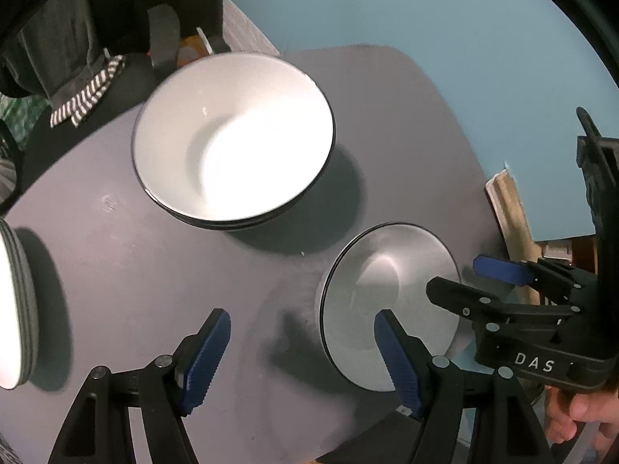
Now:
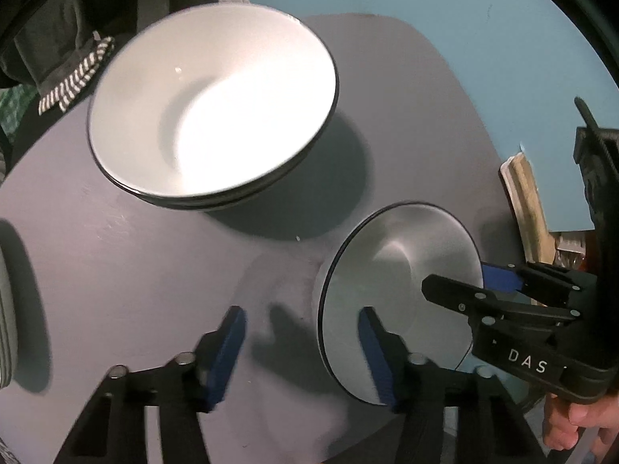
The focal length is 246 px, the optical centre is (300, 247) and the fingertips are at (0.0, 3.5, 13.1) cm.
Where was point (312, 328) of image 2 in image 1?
[316, 331]
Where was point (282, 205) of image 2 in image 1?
[288, 225]
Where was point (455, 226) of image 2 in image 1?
[436, 243]
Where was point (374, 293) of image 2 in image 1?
[367, 300]
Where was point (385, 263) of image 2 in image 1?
[376, 274]
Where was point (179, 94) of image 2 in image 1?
[202, 129]
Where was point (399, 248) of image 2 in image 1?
[388, 261]
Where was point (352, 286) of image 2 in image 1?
[348, 294]
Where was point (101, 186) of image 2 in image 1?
[129, 203]
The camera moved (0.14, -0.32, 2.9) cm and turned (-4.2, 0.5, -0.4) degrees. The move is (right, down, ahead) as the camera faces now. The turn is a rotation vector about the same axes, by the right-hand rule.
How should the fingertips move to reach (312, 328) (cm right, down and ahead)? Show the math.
In image 1: (316, 331)
Lens distortion: small
With the camera's turn undone = (316, 331) rotated by (4.2, -0.5, 0.4) degrees = (313, 311)
Parallax in y = 311 - 328 = -17 px
Pixels from centre = 311 - 247 = 64 px
Depth = (focal length * move down - pixels from centre * move ahead) / parallax = (246 * (-0.32) - 64 * 2.9) / (-17) = (-78.72 - 185.6) / (-17) = -264.32 / (-17) = 15.5 cm
Right of the camera: about 0.8 cm
Down from the camera: about 5.4 cm
From the fingertips = (right, down, depth) - fingertips = (0.8, 5.4, 15.5) - (0.0, 3.5, 13.1) = (0.8, 1.9, 2.4) cm
Would the fingertips close on that exact spot? no
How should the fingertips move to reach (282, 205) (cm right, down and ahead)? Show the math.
In image 1: (288, 225)
Lens distortion: small
With the camera's turn undone = (288, 225) rotated by (4.2, -0.5, 0.4) degrees = (286, 207)
Parallax in x = 286 - 282 = 4 px, too small to triangulate
Estimated depth: about 15.2 cm
Right of the camera = (x - centre x) * depth / focal length = (282 - 300) * 15.2 / 246 = -1.1 cm
Down from the camera = (y - centre y) * depth / focal length = (205 - 247) * 15.2 / 246 = -2.6 cm
From the fingertips = (right, down, depth) - fingertips = (-1.1, -2.6, 15.2) - (0.0, 3.5, 13.1) = (-1.1, -6.1, 2.1) cm
Would the fingertips close on that exact spot? no
